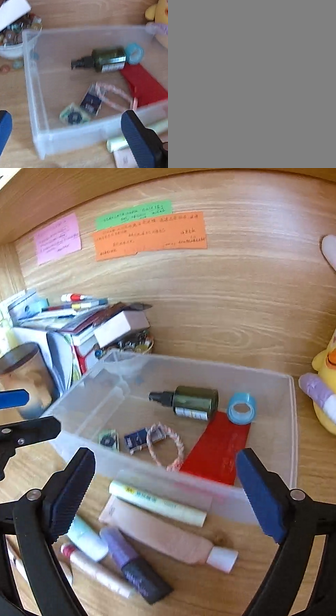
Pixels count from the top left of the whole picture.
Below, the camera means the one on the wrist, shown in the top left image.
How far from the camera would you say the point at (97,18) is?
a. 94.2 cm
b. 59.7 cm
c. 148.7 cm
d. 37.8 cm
d.
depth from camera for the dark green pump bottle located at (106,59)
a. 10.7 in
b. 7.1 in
a.
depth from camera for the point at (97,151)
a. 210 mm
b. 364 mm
a.
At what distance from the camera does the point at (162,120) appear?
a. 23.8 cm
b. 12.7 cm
a.
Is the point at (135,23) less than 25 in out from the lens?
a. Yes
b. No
a.
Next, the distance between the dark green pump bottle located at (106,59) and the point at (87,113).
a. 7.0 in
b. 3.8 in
b.
